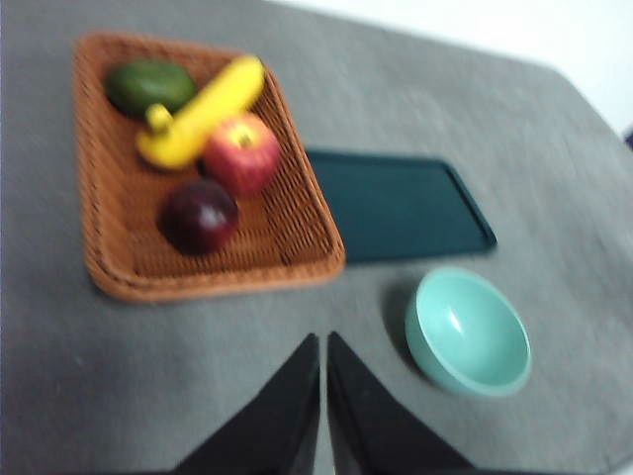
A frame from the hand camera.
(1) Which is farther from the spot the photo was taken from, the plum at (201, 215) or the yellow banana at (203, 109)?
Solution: the yellow banana
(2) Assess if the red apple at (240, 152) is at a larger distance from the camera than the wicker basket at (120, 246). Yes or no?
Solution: yes
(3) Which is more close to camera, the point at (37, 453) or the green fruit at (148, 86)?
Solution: the point at (37, 453)
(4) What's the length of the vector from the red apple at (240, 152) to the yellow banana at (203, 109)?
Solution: about 7.2 cm
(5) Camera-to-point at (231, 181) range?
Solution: about 39.8 cm
